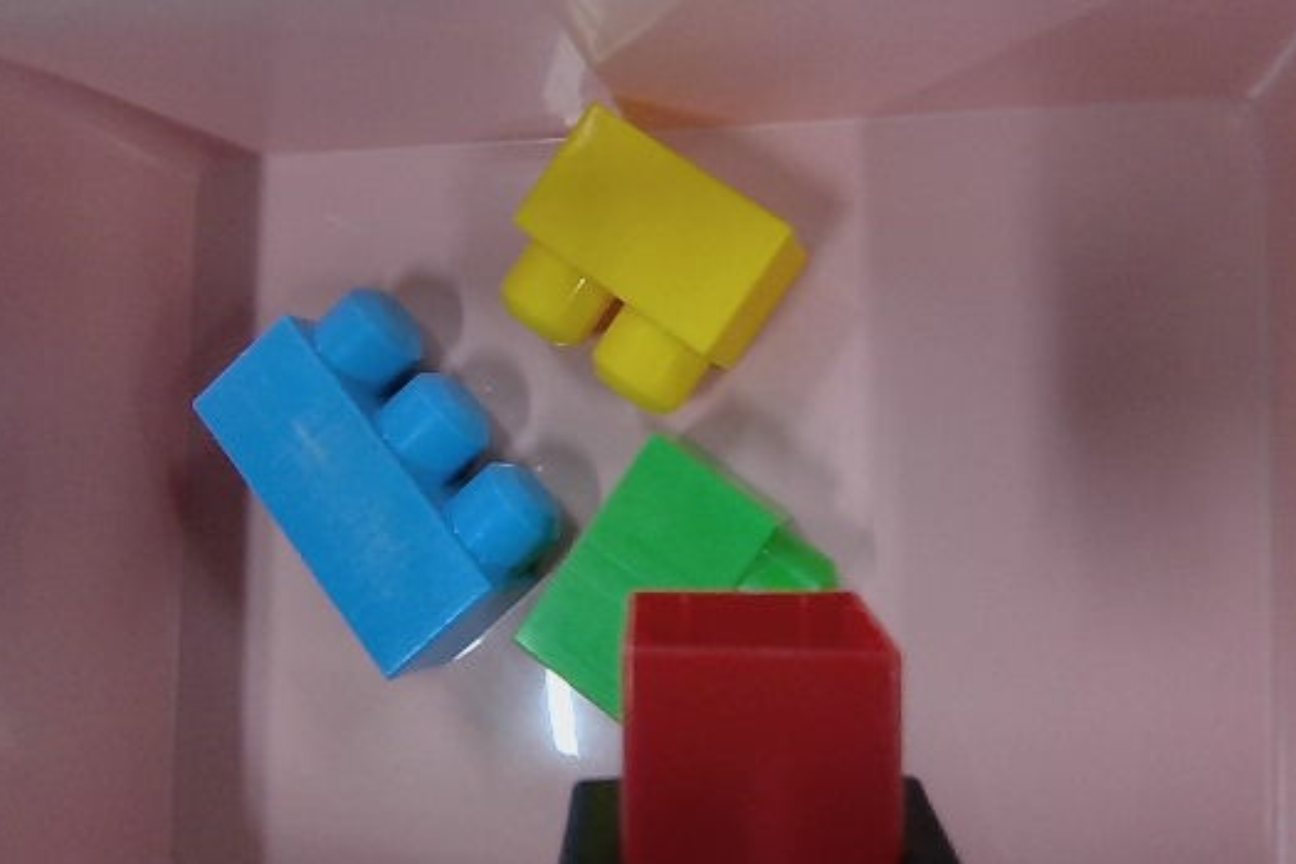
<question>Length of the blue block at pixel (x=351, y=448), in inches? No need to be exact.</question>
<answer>Approximately 4 inches.</answer>
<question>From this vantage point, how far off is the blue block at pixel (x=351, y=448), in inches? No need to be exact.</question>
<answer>That's 11 inches.</answer>
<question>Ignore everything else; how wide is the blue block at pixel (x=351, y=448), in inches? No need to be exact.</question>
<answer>Best guess: 2 inches.</answer>
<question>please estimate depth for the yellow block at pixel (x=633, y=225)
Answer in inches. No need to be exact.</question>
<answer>Estimated at 11 inches.</answer>
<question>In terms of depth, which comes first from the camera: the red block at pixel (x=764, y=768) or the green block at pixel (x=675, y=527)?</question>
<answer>The red block is closest.</answer>
